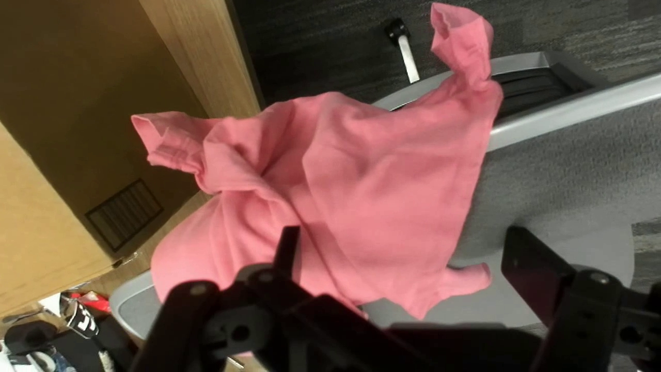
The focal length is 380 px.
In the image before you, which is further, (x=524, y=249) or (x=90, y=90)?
(x=90, y=90)

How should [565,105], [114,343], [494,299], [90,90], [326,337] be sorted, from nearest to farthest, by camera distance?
[326,337]
[565,105]
[90,90]
[114,343]
[494,299]

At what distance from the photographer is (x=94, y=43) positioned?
36.7 centimetres

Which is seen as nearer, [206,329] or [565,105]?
[206,329]

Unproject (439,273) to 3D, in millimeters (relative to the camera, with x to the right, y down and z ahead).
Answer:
(46, 37, 164)

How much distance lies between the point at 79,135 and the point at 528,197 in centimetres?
33.0

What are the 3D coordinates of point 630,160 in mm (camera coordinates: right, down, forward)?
(111, -10, 142)

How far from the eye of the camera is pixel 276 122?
0.784ft

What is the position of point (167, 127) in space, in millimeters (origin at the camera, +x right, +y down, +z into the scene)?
(-123, -46, 283)

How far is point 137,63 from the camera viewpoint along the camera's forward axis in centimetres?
41.8

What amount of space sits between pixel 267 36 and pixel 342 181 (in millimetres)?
1116

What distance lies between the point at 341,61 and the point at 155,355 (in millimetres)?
1153

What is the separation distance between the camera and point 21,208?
28.5cm

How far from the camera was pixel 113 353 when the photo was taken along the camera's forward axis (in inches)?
27.77

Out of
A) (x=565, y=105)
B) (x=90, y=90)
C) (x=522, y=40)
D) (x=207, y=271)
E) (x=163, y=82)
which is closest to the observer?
(x=565, y=105)

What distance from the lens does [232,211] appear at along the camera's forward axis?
0.17 metres

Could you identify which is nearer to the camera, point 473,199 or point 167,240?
point 473,199

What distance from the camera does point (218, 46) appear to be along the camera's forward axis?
47.5cm

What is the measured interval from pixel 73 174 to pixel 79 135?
0.125 ft

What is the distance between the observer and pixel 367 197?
15.1 cm

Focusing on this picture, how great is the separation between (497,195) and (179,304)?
0.12m

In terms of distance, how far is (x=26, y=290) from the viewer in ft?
1.04

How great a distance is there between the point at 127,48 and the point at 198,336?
1.367 ft
